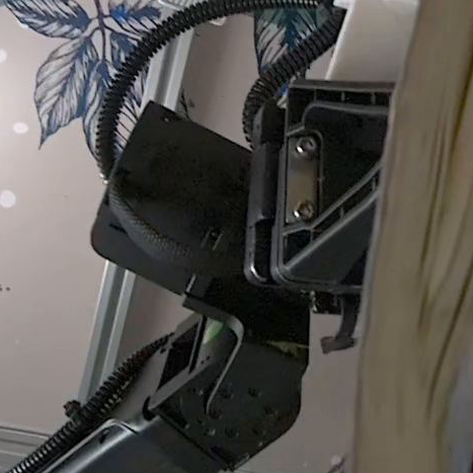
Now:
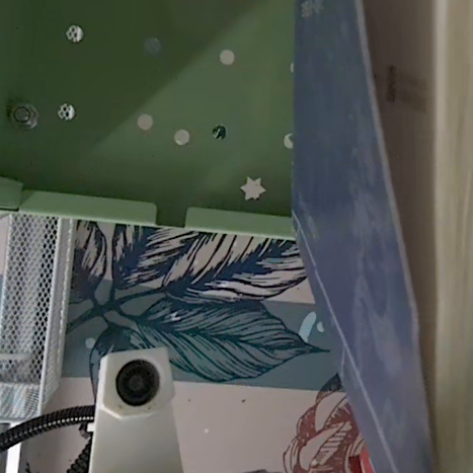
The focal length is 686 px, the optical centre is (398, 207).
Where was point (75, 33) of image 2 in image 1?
out of view
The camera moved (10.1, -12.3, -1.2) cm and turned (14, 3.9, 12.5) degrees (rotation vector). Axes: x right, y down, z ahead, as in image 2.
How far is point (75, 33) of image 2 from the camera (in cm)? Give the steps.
Match in image 1: out of view, so can't triangulate
Depth ≈ 27.8 cm
